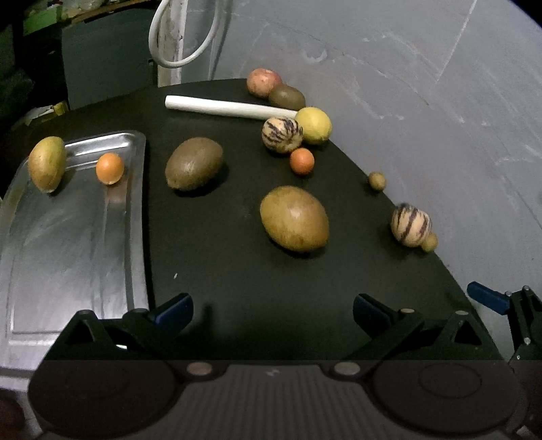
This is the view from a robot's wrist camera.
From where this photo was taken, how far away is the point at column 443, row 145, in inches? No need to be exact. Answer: 9 inches.
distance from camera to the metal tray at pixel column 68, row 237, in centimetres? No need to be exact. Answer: 19 centimetres.
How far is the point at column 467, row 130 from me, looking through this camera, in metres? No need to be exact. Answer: 0.20 metres.
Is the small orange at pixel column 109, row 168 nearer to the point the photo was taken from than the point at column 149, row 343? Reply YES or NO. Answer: NO.
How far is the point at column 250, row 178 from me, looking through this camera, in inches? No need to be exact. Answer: 11 inches.
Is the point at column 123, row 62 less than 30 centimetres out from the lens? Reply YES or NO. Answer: NO.
